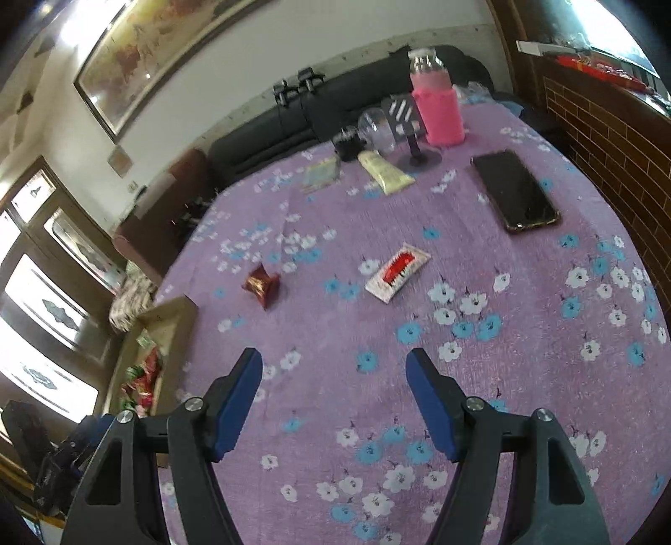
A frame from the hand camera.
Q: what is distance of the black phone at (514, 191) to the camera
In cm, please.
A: The camera is separated from the black phone at (514, 191) by 24.0 cm.
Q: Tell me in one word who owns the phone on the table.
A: Unknown
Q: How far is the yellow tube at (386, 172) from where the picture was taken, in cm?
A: The camera depth at the yellow tube at (386, 172) is 37.1 cm.
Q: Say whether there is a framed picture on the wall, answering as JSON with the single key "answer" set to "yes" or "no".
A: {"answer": "yes"}
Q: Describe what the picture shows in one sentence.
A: Two black gripper jaws with blue pads reach over a table covered in a purple floral cloth, which holds a phone, a pink-sleeved bottle, a pale yellow tube and some small wrapped items, in a room with a dark sofa and a framed picture.
